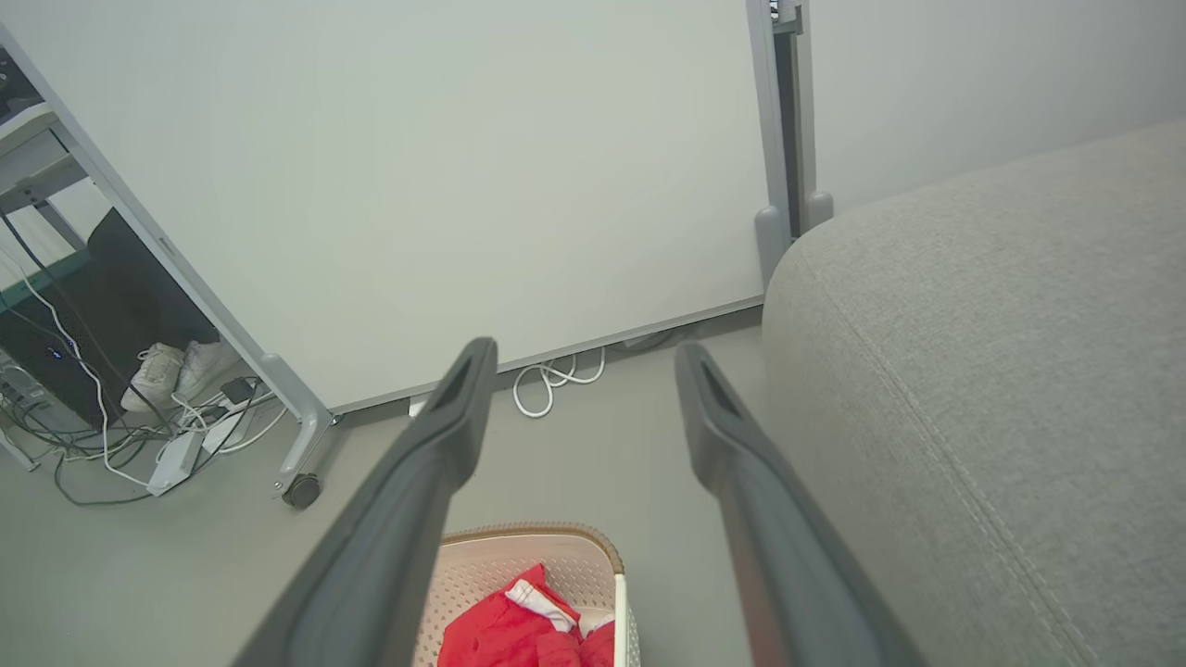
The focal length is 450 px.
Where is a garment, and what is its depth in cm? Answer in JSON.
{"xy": [167, 313], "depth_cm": 143.2}
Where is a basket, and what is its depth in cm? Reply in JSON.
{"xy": [487, 554], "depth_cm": 50.9}
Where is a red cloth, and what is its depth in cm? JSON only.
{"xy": [492, 635], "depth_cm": 44.2}
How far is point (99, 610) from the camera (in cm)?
79.0
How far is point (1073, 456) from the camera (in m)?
0.187
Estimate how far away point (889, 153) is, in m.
0.664
